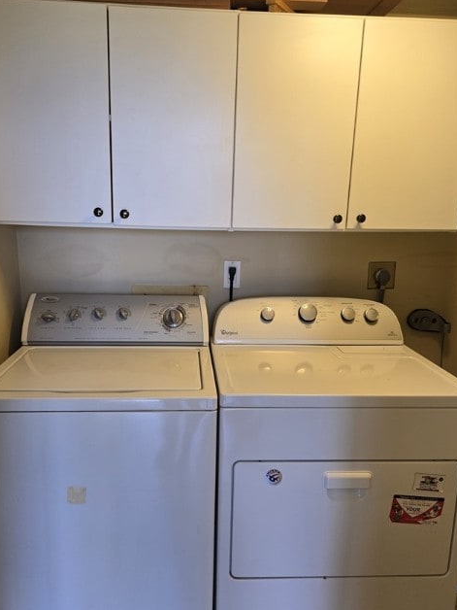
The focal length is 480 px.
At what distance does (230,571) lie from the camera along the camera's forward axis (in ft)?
4.72

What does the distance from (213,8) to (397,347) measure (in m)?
1.35

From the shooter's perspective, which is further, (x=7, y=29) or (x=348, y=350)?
(x=348, y=350)

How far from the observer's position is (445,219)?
175 cm

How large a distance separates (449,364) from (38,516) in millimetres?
1793

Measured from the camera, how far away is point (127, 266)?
1.95 metres

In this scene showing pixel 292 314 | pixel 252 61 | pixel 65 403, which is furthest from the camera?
pixel 292 314

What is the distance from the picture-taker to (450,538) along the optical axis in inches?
58.6

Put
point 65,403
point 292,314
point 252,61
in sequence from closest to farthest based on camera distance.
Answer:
point 65,403
point 252,61
point 292,314

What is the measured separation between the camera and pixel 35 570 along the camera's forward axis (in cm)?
138

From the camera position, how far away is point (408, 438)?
1412 mm

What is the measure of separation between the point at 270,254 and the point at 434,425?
3.02ft

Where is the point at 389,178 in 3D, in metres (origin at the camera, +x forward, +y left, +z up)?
(1.70, -0.55, 0.43)

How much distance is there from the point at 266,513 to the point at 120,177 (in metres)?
1.16

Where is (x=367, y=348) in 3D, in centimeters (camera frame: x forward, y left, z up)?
(186, -53, -17)

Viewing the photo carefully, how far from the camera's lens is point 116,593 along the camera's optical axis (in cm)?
141

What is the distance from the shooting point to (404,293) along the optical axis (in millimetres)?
2116

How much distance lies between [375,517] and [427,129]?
1274mm

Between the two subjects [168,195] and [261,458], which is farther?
[168,195]

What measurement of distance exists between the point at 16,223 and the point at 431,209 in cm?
143

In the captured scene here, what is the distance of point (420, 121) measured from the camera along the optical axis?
1671mm

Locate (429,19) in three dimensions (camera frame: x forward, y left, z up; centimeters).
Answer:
(161, -65, 92)

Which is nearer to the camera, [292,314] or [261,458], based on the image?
[261,458]
